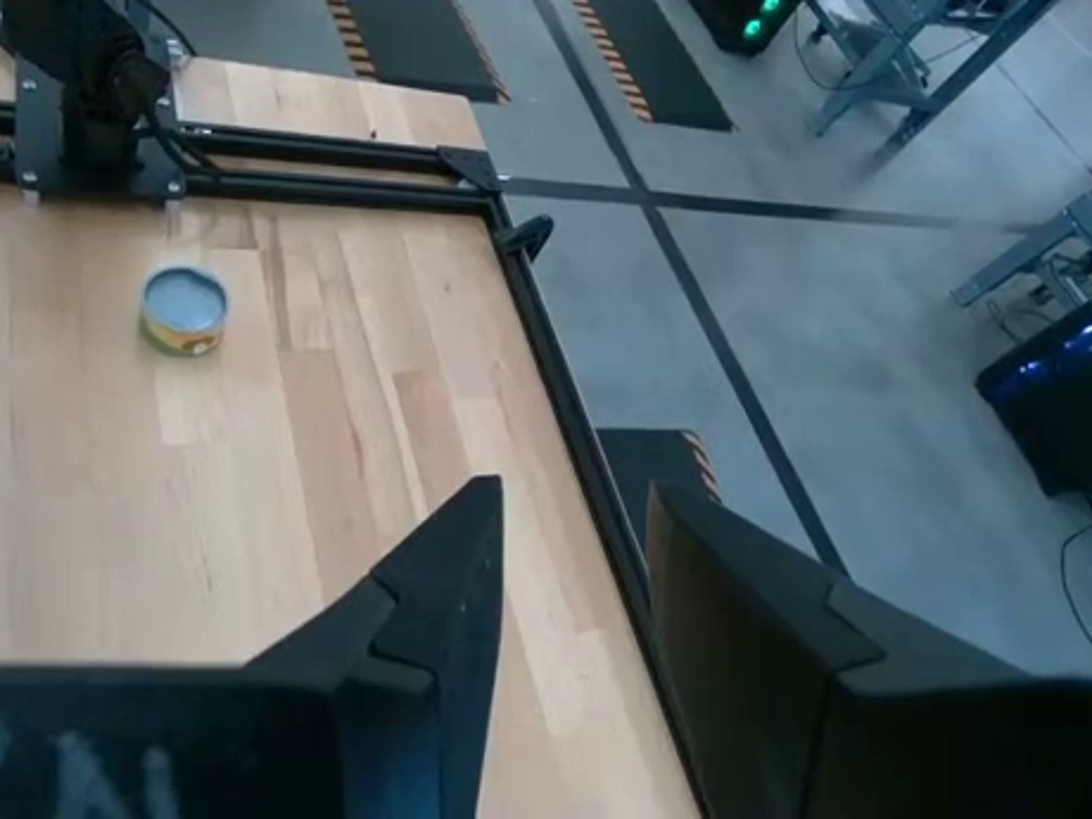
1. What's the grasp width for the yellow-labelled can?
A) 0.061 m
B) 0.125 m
A) 0.061 m
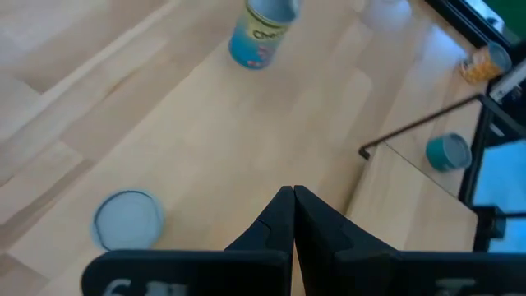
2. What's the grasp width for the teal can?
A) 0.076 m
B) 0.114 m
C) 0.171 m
A) 0.076 m
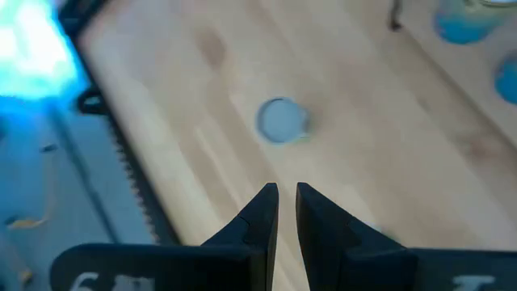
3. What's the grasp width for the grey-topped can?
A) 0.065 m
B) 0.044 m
A) 0.065 m
